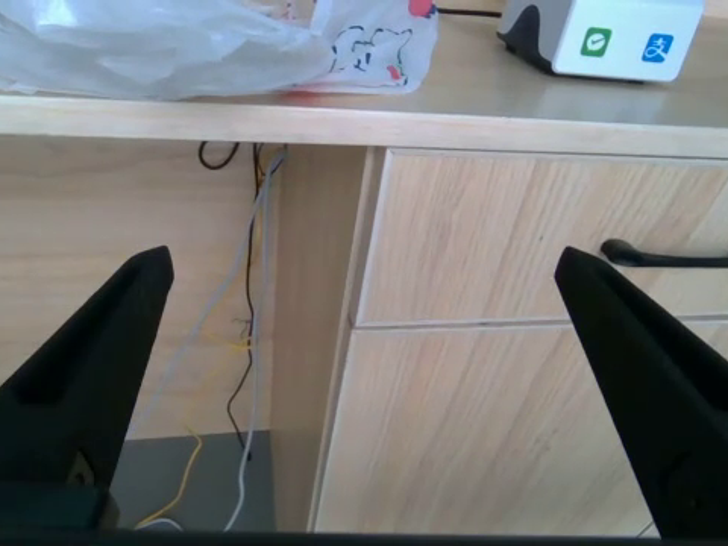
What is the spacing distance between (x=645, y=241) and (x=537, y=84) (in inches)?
5.21

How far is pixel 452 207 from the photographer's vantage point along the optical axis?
0.997 feet

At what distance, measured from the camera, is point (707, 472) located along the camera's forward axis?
0.263ft

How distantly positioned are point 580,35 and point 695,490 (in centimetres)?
33.3

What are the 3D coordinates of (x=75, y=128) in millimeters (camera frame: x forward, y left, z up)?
(228, 139, 70)

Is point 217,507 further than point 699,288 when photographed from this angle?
Yes

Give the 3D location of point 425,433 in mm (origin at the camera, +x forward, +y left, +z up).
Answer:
(447, -53, -144)

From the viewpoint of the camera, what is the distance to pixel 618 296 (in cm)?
11.5

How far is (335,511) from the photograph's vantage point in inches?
19.54

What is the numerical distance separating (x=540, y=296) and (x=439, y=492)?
0.253 m

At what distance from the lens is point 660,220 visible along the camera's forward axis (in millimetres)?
345

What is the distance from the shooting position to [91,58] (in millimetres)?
179

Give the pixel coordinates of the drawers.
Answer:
(575, 364)

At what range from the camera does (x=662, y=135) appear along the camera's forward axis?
11.79 inches

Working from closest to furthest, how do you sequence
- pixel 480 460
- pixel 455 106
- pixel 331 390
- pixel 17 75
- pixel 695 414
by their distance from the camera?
pixel 695 414
pixel 17 75
pixel 455 106
pixel 331 390
pixel 480 460

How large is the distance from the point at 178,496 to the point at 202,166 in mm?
670

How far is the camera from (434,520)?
0.546 meters

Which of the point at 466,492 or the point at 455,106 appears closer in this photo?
the point at 455,106
